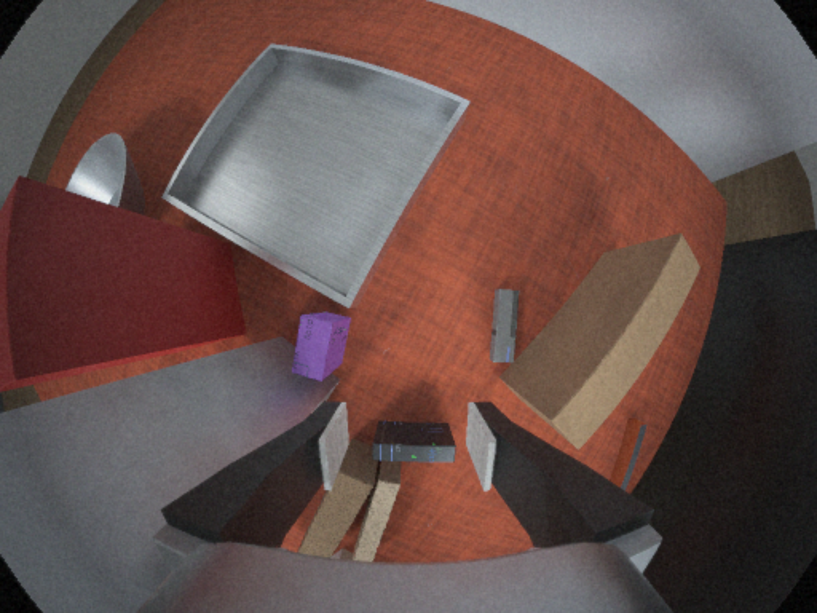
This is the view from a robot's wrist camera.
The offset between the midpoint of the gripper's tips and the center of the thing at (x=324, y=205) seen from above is 8.0 in.
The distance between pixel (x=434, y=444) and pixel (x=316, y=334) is 4.3 in.
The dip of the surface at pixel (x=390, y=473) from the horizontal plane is 90°.
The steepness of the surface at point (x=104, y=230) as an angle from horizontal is 90°.
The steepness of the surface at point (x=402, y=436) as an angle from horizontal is 90°.
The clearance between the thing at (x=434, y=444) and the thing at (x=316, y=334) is 2.2 in.
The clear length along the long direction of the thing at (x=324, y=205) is 8.2 in.
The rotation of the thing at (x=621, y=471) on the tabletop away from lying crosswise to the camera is 85°.
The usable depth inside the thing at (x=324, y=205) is 1.0 in.
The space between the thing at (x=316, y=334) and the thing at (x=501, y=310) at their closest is 4.4 in.
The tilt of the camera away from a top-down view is 1°.
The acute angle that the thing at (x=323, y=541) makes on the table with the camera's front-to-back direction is 27°.
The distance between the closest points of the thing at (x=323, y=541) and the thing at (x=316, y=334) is 2.6 in.
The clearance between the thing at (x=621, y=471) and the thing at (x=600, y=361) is 4.7 in.
